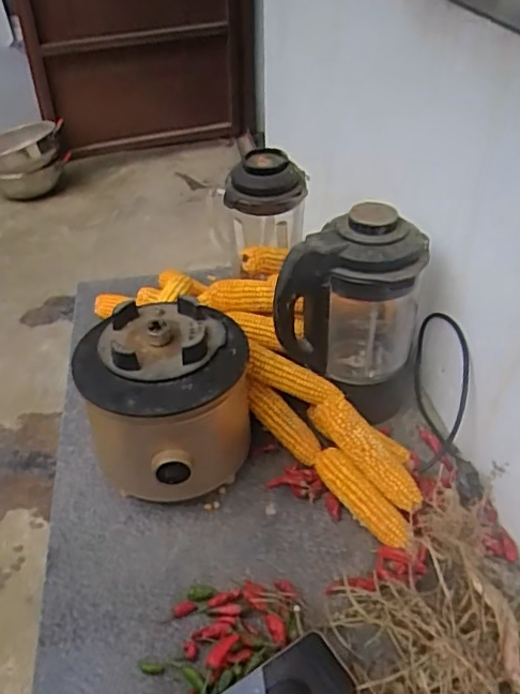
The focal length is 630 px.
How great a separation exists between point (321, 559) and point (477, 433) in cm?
25.6

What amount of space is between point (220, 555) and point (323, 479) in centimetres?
16.0

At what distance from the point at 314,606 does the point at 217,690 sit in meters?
0.142

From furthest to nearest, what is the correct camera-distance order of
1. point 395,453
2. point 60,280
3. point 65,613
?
1. point 60,280
2. point 395,453
3. point 65,613

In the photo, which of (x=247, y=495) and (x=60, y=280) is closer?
(x=247, y=495)

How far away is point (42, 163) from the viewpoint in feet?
7.442

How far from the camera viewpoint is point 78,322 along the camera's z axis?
109.9 centimetres

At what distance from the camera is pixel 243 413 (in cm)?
84.8

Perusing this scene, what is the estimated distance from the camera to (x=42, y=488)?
139.8cm

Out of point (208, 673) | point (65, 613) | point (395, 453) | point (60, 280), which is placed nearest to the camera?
point (208, 673)

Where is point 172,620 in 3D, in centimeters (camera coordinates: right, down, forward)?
(-9.5, 29.9, 67.0)

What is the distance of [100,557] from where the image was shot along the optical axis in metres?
0.735

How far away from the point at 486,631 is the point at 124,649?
0.366 m

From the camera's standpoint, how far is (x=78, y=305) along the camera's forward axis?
1136mm

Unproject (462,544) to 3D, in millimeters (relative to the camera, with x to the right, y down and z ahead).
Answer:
(202, 197, 624)

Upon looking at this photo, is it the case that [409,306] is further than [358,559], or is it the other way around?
[409,306]

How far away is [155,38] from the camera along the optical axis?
2236mm

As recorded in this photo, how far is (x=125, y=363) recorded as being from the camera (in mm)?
709

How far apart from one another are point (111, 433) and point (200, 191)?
77.70 inches

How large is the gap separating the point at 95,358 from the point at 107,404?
82 millimetres

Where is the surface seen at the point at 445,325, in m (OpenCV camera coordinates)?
(0.254, -0.030, 0.869)

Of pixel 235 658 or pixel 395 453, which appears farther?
pixel 395 453

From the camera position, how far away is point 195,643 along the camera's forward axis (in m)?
0.649
